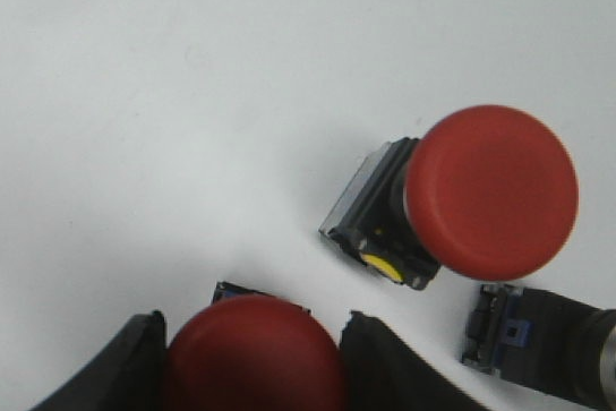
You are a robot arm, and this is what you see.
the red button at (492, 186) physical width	4 cm
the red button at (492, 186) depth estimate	12 cm
